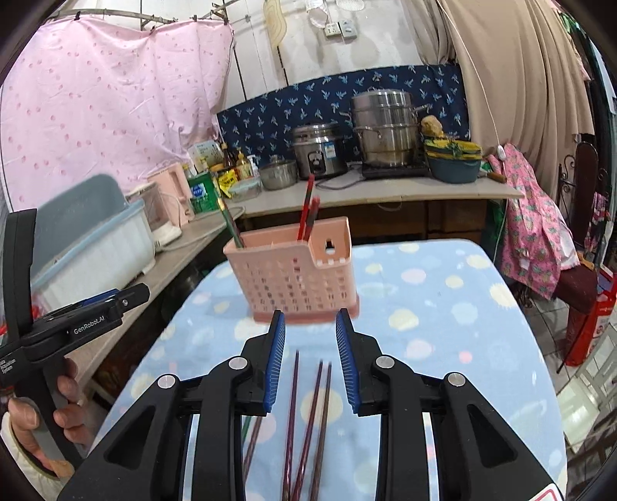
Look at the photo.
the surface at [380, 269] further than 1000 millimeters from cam No.
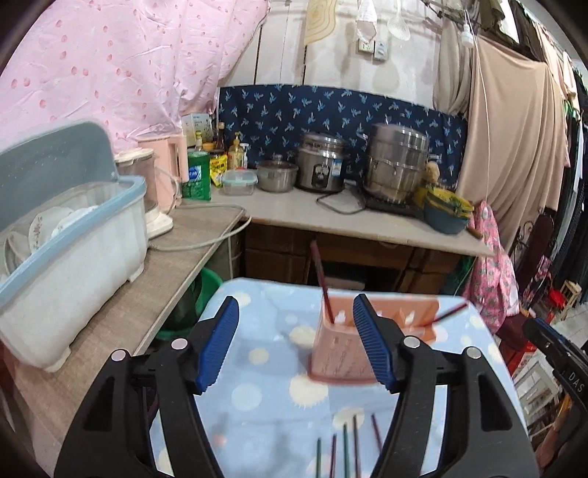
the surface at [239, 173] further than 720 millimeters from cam Yes.
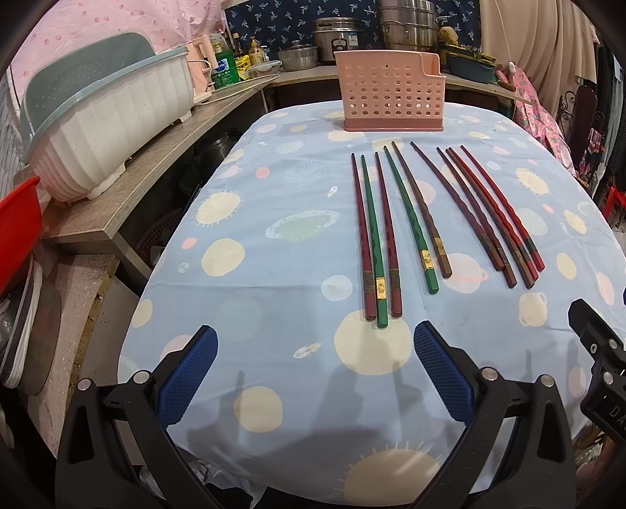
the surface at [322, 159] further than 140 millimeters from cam Yes.
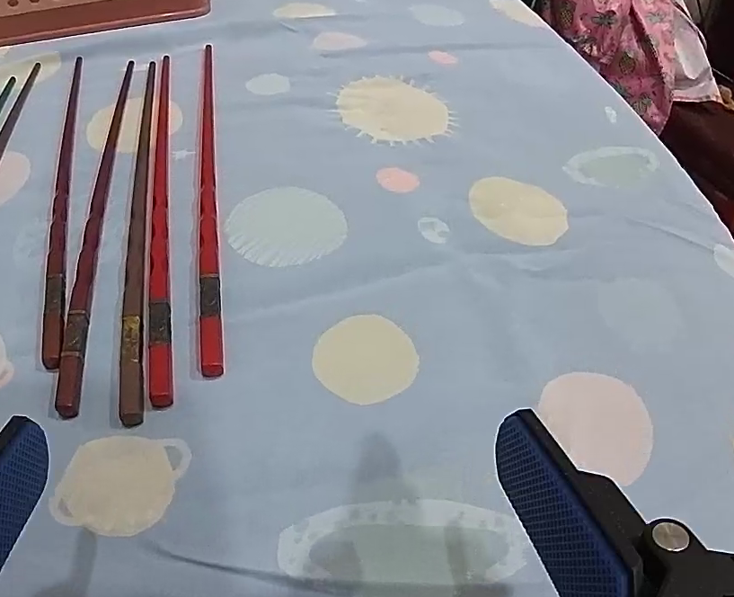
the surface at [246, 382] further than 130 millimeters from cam Yes.
